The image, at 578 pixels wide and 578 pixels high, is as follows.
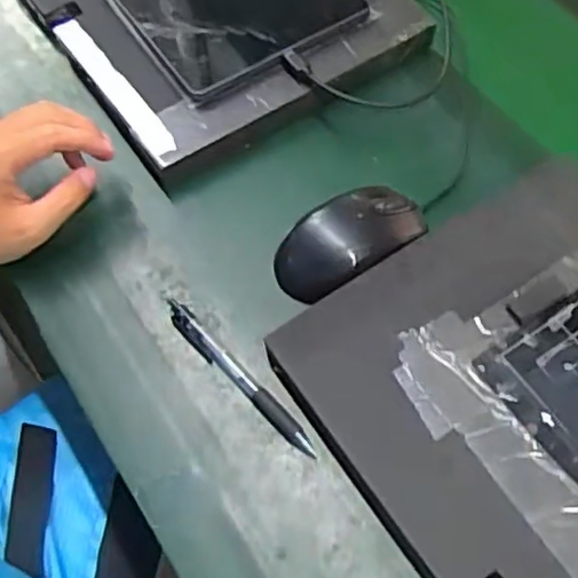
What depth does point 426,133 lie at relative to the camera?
560 mm

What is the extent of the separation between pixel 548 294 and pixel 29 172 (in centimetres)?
36.6

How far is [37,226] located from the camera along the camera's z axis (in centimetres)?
46.7

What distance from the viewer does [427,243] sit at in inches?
18.91

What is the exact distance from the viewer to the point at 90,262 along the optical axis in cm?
51.2

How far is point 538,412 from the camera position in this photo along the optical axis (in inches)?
16.77

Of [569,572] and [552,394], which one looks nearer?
[569,572]

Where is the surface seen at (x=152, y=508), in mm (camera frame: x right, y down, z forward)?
(-81, 131, 428)

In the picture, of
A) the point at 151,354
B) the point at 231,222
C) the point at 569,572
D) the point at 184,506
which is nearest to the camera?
the point at 569,572

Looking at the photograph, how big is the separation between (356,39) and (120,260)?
25.9 cm

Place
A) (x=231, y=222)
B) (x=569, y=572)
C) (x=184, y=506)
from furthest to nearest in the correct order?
(x=231, y=222) > (x=184, y=506) > (x=569, y=572)

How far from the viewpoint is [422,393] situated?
0.434 meters

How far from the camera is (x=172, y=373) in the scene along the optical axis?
462 millimetres

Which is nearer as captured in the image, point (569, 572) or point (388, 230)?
point (569, 572)

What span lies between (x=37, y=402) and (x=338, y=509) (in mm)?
365

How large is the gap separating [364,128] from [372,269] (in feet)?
0.469

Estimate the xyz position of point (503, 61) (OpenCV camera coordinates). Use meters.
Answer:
(0.196, -0.209, 0.652)

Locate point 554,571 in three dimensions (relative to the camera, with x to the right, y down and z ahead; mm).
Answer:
(141, 150, 386)

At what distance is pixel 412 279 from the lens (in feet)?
1.528

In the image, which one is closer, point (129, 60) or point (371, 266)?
point (371, 266)

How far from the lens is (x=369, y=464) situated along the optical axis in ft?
1.405

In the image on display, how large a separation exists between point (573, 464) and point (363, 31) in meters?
0.362

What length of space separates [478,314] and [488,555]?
143mm
